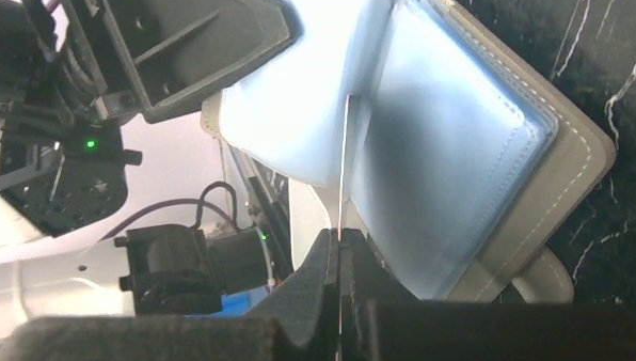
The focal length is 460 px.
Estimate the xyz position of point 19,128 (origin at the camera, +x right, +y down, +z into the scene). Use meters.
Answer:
(-0.173, -0.030, 0.279)

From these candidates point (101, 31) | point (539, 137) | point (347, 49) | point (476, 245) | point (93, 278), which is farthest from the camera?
point (93, 278)

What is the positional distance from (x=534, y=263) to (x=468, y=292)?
22mm

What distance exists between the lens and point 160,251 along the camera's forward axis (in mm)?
443

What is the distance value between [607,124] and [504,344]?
0.297 ft

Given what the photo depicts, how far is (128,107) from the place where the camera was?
206 mm

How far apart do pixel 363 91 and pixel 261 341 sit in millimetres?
134

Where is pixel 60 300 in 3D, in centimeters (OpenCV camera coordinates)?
(-21.9, 10.2, 40.6)

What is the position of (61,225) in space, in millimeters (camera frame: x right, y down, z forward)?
(-174, 31, 325)

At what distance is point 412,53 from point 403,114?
1.9 centimetres

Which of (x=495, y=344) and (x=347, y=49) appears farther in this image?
(x=347, y=49)

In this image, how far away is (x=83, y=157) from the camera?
0.295 meters

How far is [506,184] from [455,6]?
0.053 metres

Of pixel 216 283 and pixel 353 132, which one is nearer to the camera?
pixel 353 132

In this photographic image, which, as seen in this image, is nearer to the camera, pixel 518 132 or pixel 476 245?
pixel 518 132

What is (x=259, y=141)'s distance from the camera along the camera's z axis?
0.198 metres

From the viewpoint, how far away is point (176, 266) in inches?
17.17

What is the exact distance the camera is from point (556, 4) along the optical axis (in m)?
0.107

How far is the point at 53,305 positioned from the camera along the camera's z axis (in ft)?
1.327

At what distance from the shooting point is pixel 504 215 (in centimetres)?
12.1

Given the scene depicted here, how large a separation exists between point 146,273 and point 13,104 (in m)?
0.204

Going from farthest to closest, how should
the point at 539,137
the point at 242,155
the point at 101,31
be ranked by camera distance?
the point at 242,155
the point at 101,31
the point at 539,137

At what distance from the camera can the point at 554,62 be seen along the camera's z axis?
111 millimetres
